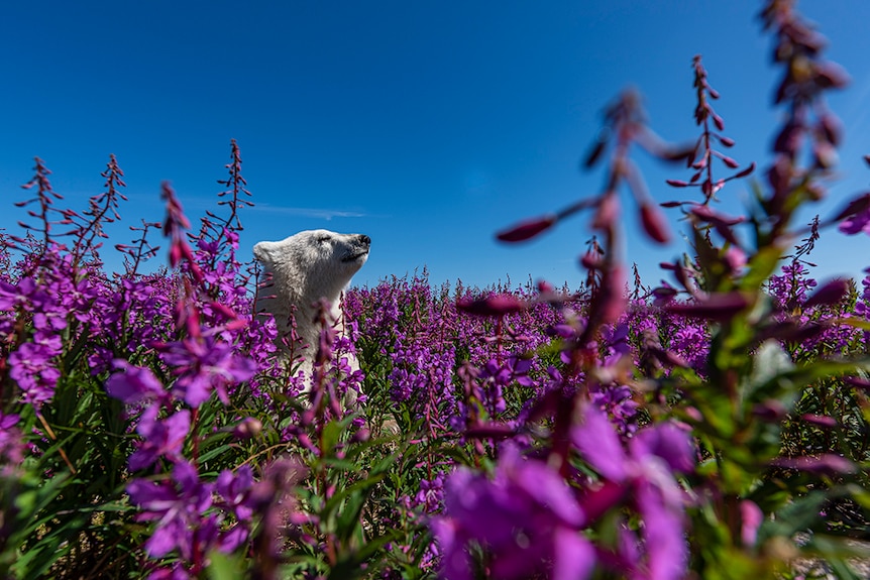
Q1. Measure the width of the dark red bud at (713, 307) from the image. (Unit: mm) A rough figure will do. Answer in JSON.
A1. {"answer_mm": 6}

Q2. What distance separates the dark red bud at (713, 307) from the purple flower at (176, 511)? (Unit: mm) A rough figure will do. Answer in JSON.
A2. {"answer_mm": 176}

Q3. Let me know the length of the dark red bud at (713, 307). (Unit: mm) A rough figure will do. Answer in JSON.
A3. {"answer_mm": 20}

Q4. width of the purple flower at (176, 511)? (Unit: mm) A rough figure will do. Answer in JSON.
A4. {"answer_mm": 28}

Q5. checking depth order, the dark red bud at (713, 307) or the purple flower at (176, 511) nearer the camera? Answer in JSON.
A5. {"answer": "dark red bud"}

